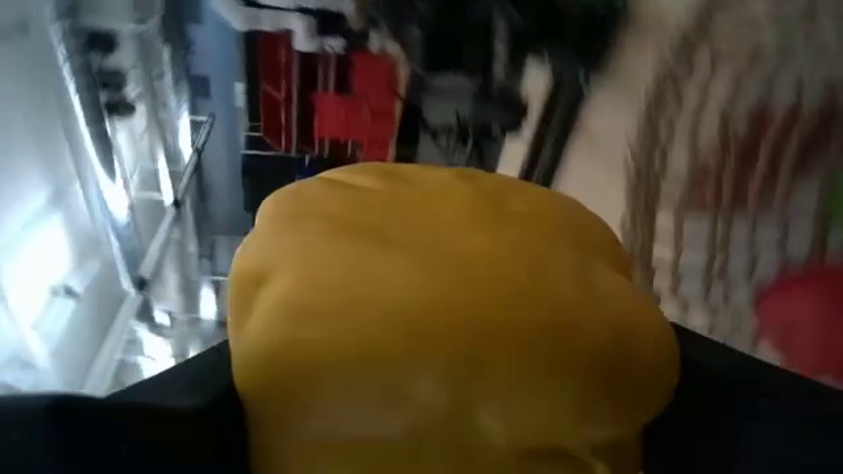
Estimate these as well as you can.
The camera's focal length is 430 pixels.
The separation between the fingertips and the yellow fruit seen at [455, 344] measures 2 inches.
